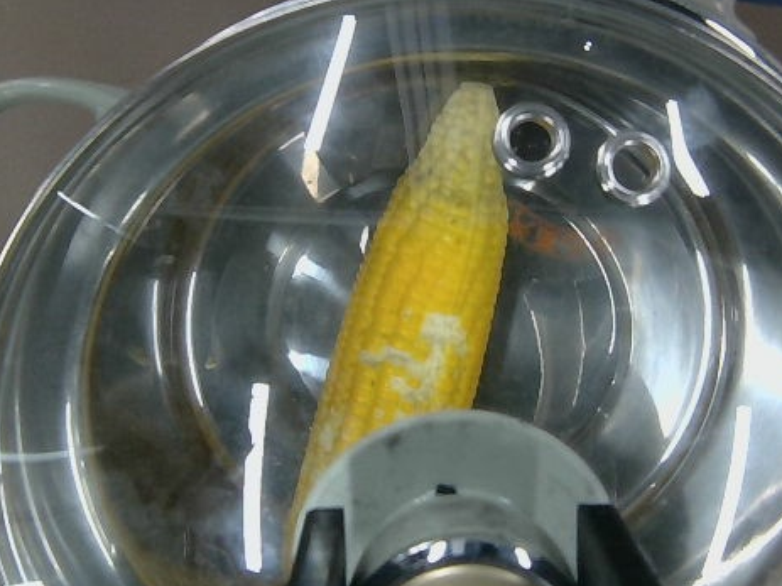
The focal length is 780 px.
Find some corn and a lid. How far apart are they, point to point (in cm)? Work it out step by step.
Corn: pixel (407, 355), depth ≈ 23.8 cm
Lid: pixel (711, 321), depth ≈ 25.6 cm
Difference across the image ≈ 10.0 cm
Depth difference = 25.6 - 23.8 = 1.8 cm
Straight-line distance = sqrt(difference across the image^2 + depth difference^2) = sqrt(10.0^2 + 1.8^2) = 10.2 cm
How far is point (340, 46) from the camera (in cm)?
19.1
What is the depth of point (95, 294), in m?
0.207
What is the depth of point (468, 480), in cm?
15.8
